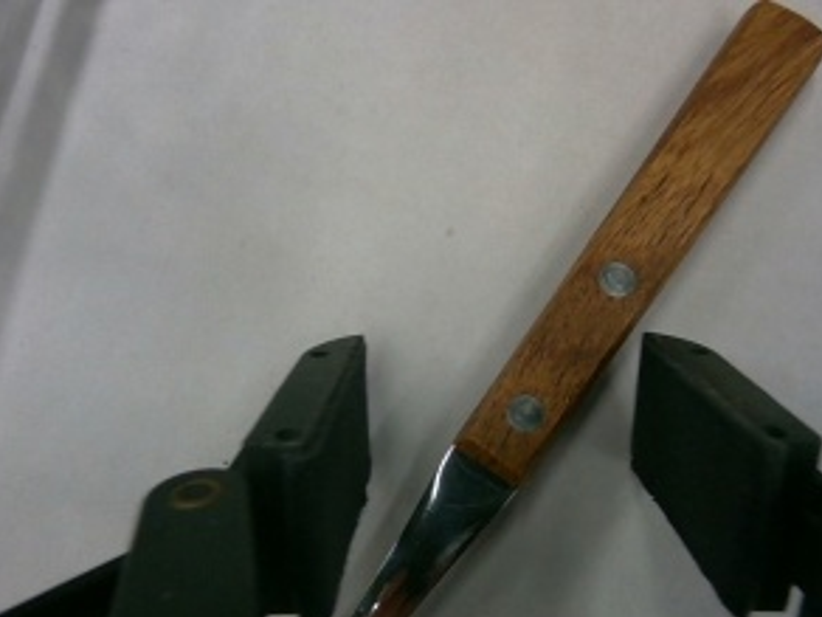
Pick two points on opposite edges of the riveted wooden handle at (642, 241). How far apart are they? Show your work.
Real size ~ 1.4 cm
Opposite edges: (608, 218), (675, 264)
Size in the image = sqrt((675 - 608)**2 + (264 - 218)**2) = 81 px
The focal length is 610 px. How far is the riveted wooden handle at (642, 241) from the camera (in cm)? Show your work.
Depth = focal length * real size / size in the image = 610 * 1.4 / 81 = 10.5 cm
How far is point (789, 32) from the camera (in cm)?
10.8
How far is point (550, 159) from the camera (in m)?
0.115
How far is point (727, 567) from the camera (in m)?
0.072
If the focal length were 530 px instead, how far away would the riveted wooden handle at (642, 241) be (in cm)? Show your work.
Depth = focal length * real size / size in the image = 530 * 1.4 / 81 = 9.2 cm
